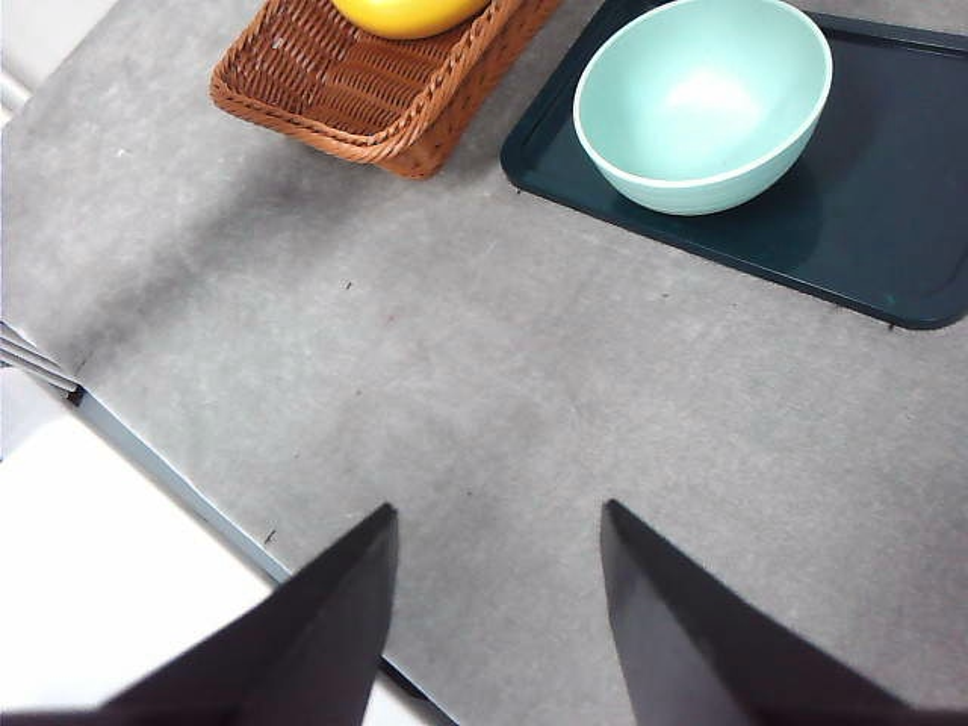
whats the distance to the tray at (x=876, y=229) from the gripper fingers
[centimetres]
28.9
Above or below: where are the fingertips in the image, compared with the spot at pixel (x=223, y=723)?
above
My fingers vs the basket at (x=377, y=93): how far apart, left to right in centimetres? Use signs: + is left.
8.5
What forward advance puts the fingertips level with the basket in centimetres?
42.1
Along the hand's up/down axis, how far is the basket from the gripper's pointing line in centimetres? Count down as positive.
-7.4
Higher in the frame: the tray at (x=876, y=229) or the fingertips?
the tray at (x=876, y=229)
